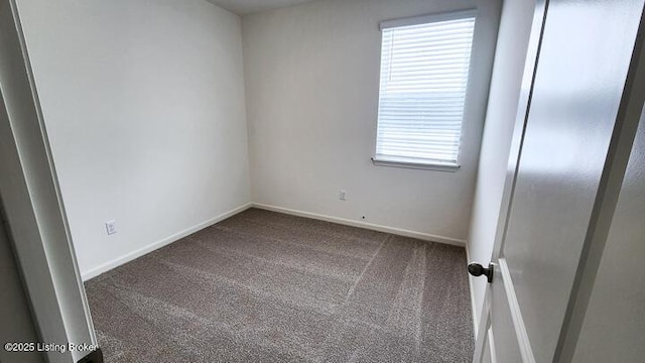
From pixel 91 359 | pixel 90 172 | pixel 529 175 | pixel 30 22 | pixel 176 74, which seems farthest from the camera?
pixel 176 74

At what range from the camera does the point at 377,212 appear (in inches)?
127

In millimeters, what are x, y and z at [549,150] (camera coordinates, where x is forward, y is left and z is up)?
(532, -453, 61)

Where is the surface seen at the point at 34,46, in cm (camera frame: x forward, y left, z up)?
(182, 197, 92)

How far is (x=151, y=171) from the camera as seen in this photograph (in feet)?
8.79

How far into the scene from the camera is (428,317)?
6.14 ft

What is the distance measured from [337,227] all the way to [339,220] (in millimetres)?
131

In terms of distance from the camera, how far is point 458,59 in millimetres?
2527

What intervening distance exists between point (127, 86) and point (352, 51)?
2.22 m

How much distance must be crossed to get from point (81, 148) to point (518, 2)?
10.5 ft

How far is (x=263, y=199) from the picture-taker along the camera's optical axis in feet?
13.0

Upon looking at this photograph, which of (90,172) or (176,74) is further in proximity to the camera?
(176,74)

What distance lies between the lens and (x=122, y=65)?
230cm

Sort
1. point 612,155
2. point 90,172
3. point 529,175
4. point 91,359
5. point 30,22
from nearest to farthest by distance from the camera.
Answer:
point 612,155 → point 91,359 → point 529,175 → point 30,22 → point 90,172

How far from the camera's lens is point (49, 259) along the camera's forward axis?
42 centimetres

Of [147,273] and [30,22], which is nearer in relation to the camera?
[30,22]

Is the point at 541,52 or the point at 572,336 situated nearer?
the point at 572,336

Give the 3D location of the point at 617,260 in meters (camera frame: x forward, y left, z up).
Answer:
(0.31, -0.34, -0.09)

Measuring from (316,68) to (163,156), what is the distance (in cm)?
196

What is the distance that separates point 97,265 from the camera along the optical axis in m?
2.33

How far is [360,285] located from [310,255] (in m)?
0.65

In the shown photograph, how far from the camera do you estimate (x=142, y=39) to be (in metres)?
2.43

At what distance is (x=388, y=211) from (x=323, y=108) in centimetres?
146
